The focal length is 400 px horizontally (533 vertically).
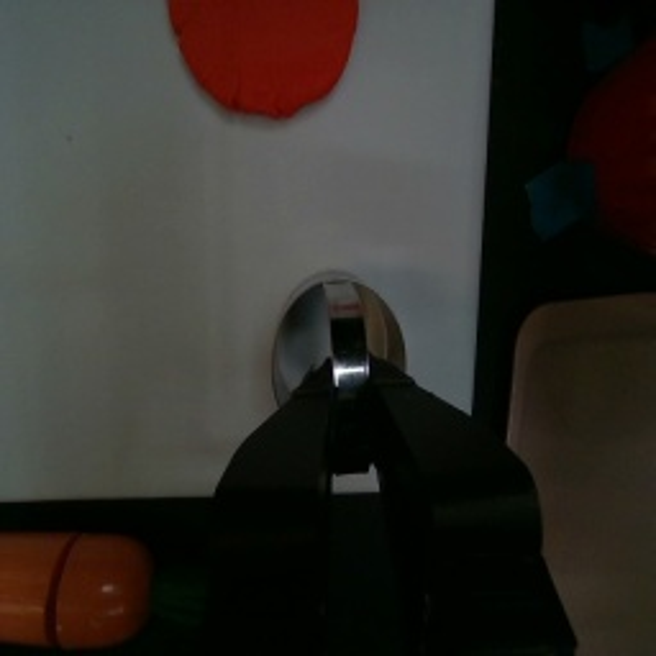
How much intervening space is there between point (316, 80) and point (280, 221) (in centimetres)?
5.3

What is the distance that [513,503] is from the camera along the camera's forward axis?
0.232 ft

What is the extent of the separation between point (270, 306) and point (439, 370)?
0.092 m

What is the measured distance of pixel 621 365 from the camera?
0.715 feet

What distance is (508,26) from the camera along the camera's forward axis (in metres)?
0.198

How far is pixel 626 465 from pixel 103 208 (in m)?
0.299

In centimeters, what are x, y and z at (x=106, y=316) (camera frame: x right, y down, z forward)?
(-11.0, -0.5, 19.9)

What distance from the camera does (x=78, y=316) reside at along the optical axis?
199 mm

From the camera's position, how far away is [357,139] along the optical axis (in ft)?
0.650

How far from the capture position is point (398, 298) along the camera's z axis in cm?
20.7

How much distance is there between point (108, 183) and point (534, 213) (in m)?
0.214

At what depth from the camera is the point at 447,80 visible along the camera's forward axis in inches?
7.80

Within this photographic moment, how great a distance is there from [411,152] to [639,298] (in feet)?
0.439

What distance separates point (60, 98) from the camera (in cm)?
18.8

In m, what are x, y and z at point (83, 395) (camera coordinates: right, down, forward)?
(-0.124, 0.026, 0.203)

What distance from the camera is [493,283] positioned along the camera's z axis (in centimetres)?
21.0

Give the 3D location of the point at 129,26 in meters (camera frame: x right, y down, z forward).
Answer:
(-0.092, -0.106, 0.186)

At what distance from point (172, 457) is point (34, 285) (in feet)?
0.305
